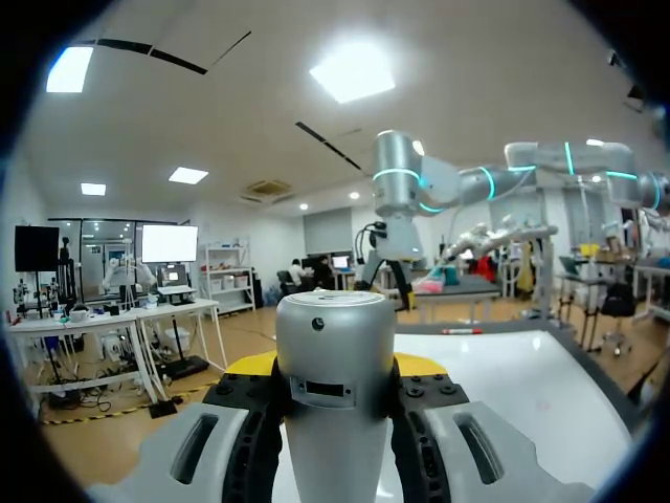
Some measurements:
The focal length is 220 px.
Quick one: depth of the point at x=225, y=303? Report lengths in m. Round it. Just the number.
4.5

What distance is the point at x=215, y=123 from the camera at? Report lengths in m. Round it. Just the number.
1.9

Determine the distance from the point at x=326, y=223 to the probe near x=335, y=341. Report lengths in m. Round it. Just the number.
6.0

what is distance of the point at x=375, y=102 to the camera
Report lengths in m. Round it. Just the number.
1.9

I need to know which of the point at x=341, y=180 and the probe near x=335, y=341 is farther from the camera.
point at x=341, y=180

